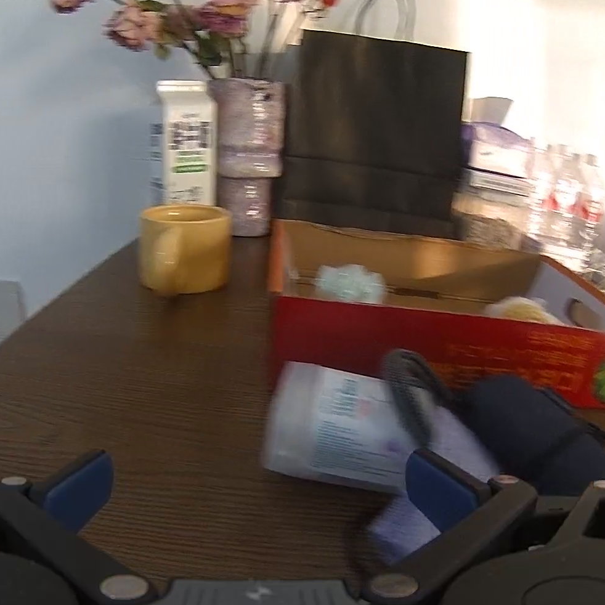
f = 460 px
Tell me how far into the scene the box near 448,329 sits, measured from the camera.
28.5 cm
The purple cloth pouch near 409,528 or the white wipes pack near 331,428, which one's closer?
the purple cloth pouch
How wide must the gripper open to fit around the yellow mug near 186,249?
9.2 cm
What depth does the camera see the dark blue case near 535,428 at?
22.2 cm
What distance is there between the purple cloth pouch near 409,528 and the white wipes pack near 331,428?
8.2 cm
